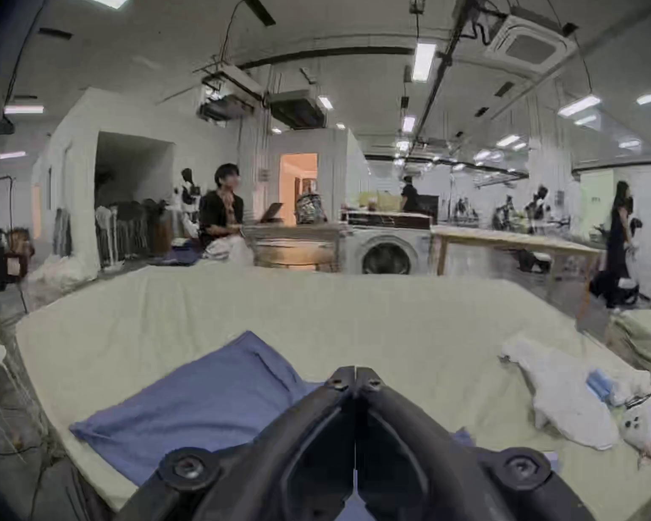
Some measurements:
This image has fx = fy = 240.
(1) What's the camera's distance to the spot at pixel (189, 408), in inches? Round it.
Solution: about 13 inches
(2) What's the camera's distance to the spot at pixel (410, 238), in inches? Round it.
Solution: about 62 inches
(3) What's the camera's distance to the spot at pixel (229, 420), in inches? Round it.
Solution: about 13 inches
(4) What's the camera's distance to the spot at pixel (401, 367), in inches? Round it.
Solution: about 18 inches
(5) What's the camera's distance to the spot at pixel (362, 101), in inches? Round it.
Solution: about 295 inches
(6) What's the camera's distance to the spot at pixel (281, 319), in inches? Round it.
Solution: about 27 inches
